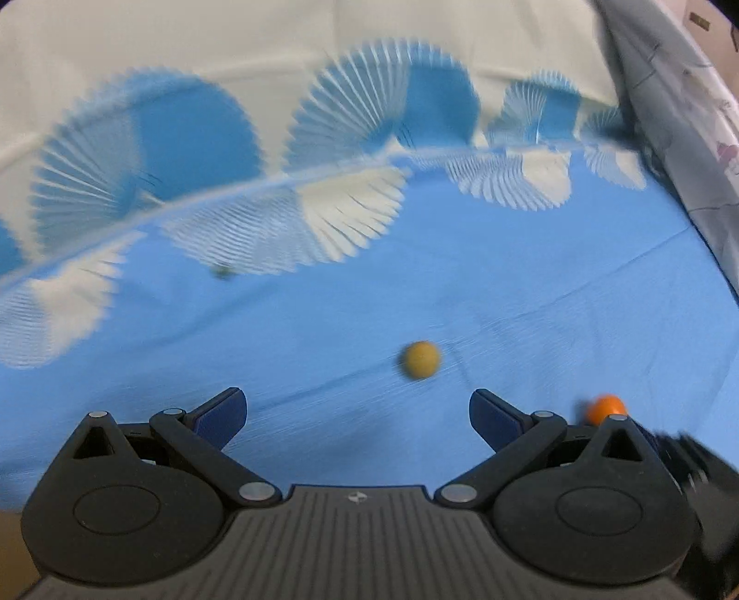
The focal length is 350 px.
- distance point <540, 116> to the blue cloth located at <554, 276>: 35.2 cm
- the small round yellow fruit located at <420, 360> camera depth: 23.5 cm
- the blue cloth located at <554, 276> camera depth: 30.5 cm
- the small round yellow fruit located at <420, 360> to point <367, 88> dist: 29.9 cm
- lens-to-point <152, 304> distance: 25.7 cm
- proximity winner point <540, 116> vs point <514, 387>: point <514, 387>
